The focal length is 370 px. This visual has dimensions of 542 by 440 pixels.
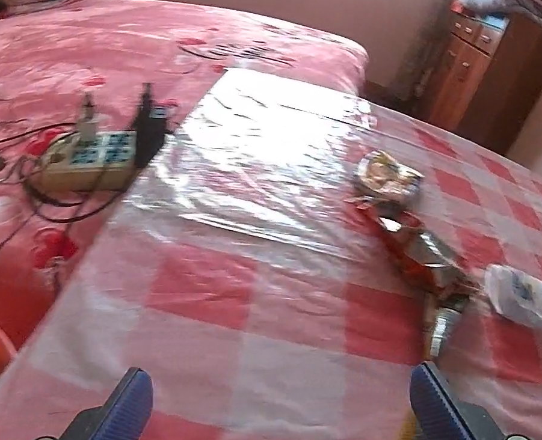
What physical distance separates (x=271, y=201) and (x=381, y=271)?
0.099 meters

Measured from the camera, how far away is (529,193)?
45.1 cm

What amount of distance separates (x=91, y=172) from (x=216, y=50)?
64.2 centimetres

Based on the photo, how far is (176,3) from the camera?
5.342 feet

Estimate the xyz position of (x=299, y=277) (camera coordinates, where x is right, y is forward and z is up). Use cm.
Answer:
(1.8, 23.1, -3.6)

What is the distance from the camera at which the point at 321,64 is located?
0.989 m

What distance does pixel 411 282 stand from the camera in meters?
0.242

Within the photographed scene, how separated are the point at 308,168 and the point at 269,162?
36mm

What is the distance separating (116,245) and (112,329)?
0.062 m

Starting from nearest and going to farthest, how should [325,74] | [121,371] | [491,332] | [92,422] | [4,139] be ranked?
[92,422] < [121,371] < [491,332] < [4,139] < [325,74]

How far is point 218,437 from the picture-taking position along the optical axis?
143 millimetres

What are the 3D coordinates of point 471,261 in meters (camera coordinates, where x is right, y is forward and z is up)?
(0.175, 0.287, -0.031)

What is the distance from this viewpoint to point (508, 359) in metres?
0.209

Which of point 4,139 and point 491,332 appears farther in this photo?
point 4,139

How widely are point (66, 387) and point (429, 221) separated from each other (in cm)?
31.1

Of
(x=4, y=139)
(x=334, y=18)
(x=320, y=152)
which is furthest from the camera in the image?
(x=334, y=18)

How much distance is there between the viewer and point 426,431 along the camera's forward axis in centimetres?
8.6

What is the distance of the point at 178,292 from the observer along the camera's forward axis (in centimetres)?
20.2

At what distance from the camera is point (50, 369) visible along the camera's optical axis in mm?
147

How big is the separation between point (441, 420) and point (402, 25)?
9.096 ft

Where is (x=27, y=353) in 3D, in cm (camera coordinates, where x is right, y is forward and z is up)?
(-12.6, 14.9, -6.3)

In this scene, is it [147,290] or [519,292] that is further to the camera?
[519,292]

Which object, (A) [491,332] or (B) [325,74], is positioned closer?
(A) [491,332]
